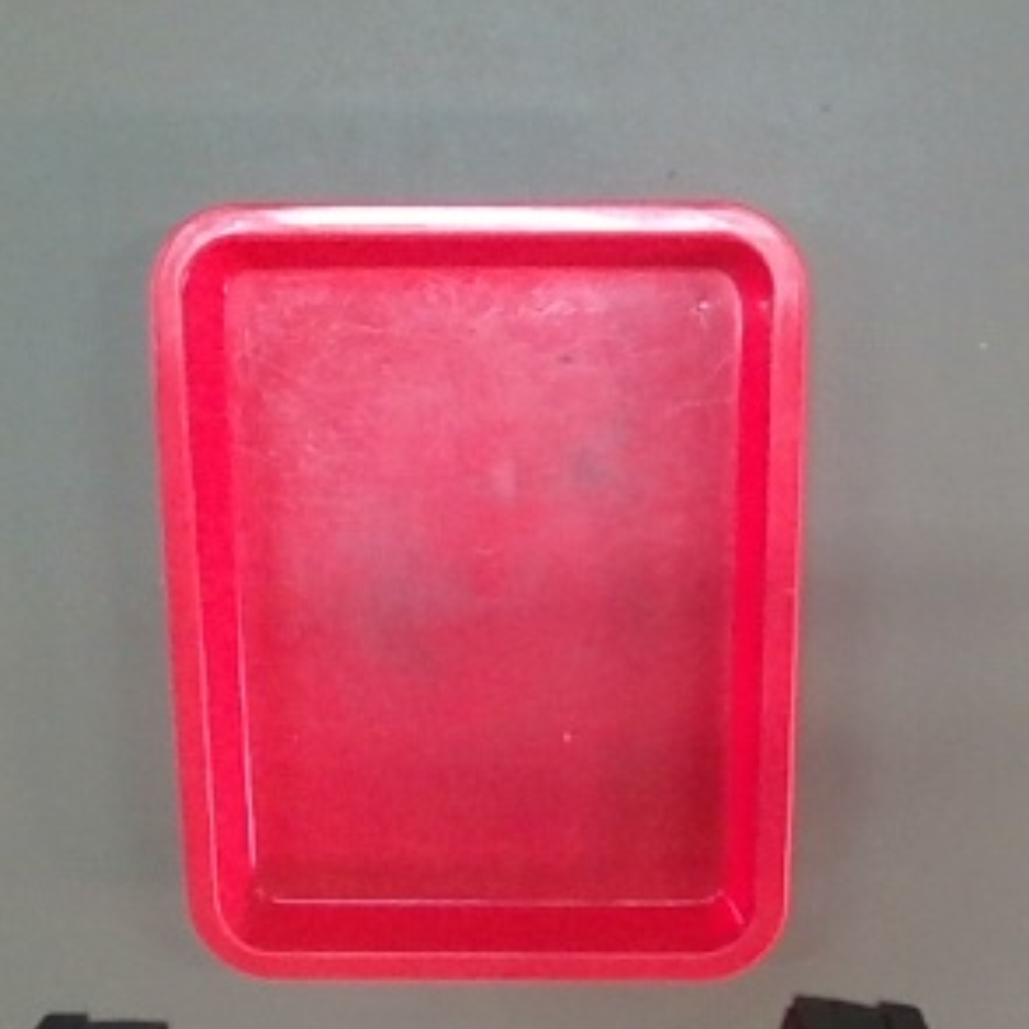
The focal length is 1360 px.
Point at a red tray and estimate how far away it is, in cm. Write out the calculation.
Location: (477, 442)
Edges: (479, 208), (479, 974)
Span in the image = 974 - 208 = 766 px
True span ≈ 33.0 cm
Distance from the camera = focal length × true span / span in the image = 1360 × 33.0 / 766 = 58.6 cm
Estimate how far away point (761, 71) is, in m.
0.55
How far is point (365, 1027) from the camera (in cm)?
64.1
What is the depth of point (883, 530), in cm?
58.9
